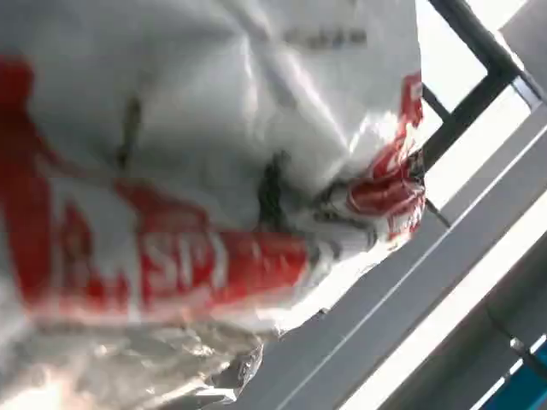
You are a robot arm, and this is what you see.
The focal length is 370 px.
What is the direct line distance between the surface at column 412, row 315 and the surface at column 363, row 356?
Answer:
0.52 meters
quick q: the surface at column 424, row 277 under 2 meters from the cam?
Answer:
No
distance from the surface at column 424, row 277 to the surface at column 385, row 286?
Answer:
0.32 meters
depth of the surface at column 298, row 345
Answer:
3.00 meters
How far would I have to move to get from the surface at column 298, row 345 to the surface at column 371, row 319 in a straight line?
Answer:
0.63 meters
